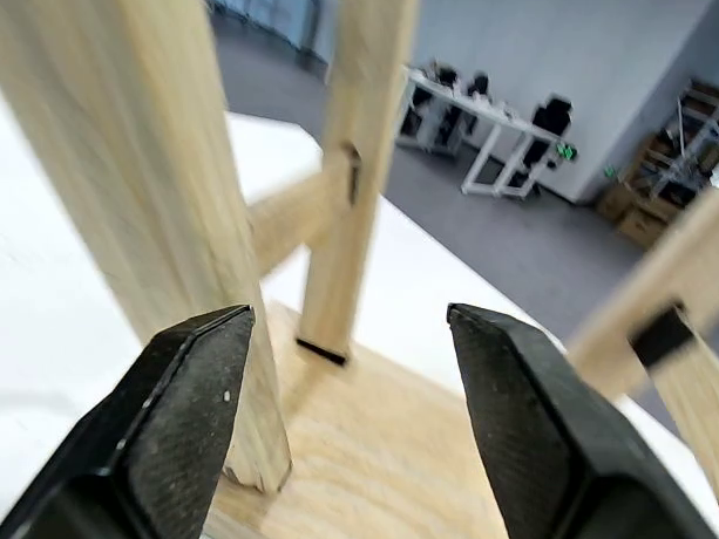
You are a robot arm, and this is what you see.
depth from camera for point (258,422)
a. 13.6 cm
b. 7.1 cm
a
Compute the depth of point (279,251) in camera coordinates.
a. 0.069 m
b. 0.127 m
b
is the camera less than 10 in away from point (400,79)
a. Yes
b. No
a
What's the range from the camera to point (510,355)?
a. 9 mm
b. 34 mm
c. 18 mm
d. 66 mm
d
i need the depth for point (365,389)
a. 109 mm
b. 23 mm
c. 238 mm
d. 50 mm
c
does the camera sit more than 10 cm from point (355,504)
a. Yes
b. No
a
